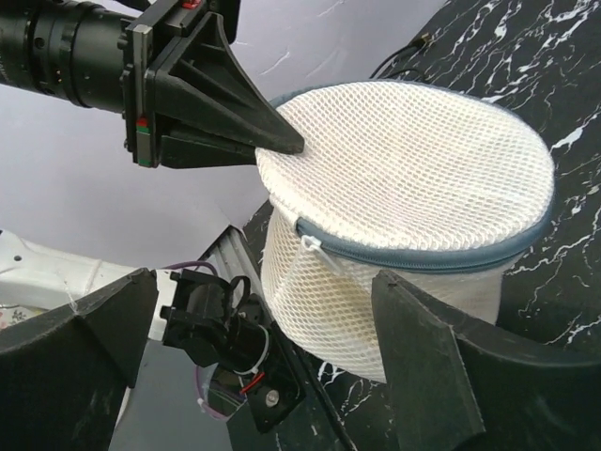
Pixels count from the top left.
Estimate how far from the lens pixel (534, 275) is. Round it. Reply in plain English.
Close to 35 cm.
What depth does the camera see pixel (276, 40) at? Round it. Reply in plain English.
65 cm from the camera.
Is pixel (67, 295) nearer the camera than pixel (73, 18) is?
No
Depth reading at pixel (195, 178)? Round it. Reply in plain English.
I'd estimate 70 cm.
So is pixel (531, 200) further from the camera than 30 cm, would you say?
No
Give me the range from the camera to pixel (315, 375). Round it. Reply in plain English.
Approximately 44 cm.
